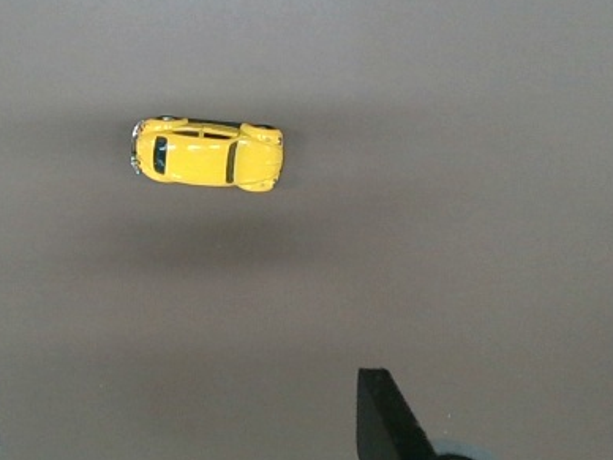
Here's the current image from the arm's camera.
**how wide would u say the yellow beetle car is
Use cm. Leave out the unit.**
4.6

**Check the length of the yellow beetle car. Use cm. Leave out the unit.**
10.5

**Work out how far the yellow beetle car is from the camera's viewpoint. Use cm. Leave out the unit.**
42.2

